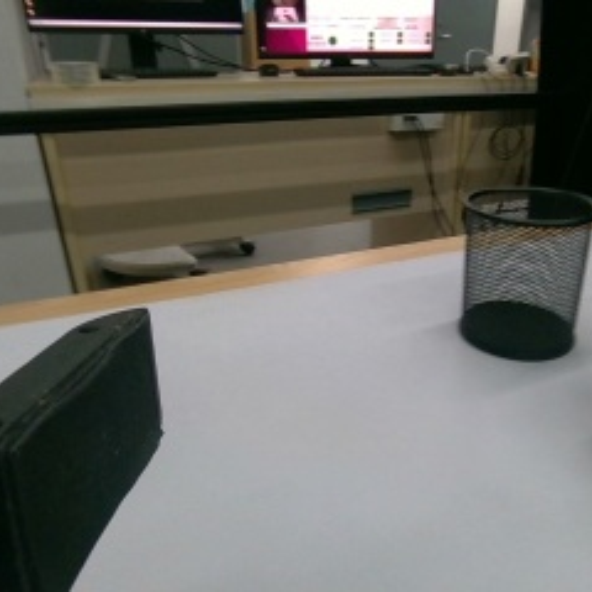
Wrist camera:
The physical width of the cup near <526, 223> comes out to 7.5 cm.
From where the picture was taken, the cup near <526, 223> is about 32.0 cm away.
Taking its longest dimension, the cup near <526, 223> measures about 12.4 cm.
